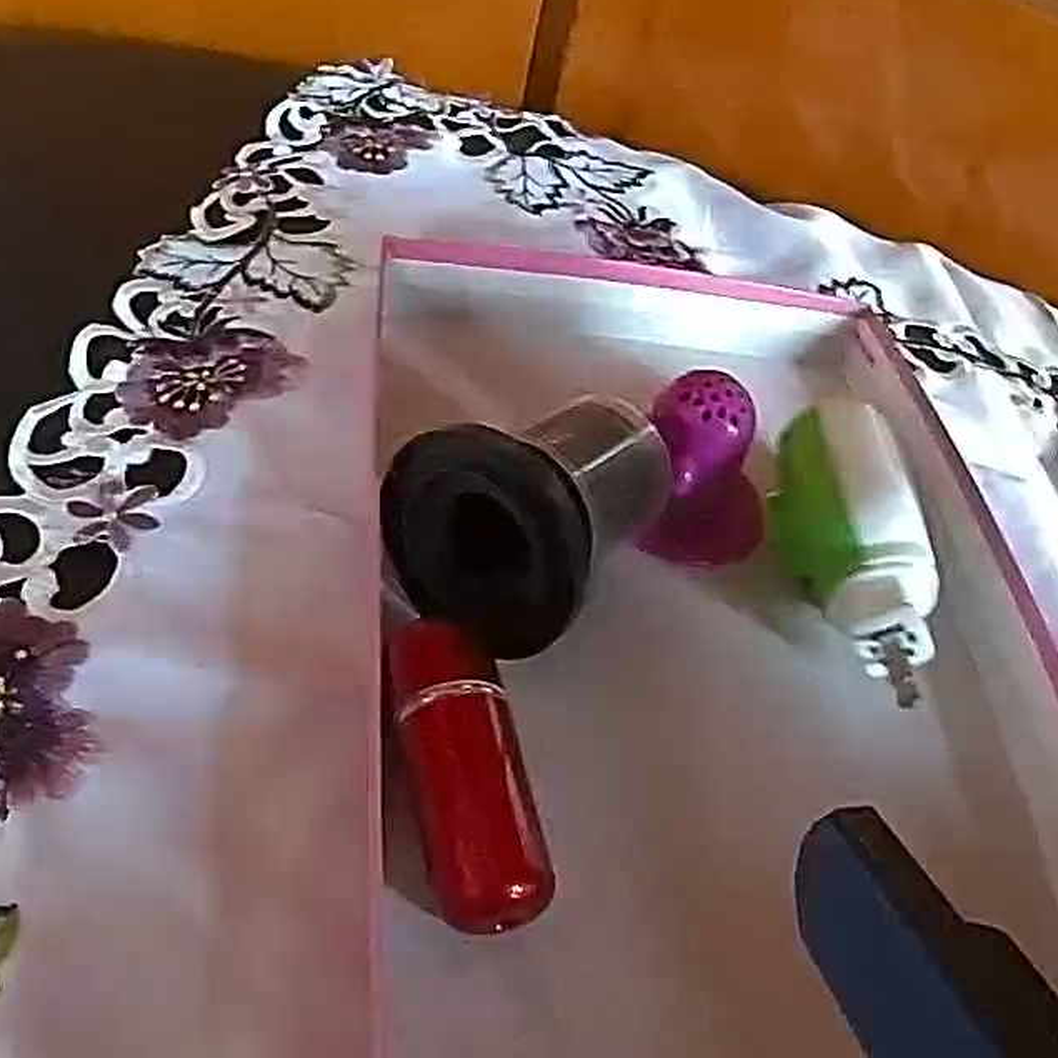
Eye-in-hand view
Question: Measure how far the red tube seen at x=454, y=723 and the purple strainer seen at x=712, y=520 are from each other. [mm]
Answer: 116 mm.

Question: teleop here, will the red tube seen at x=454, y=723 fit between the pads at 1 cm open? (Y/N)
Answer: N.

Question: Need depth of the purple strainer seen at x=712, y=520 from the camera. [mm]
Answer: 289 mm.

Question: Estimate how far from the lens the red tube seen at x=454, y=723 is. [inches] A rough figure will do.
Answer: 9 in.

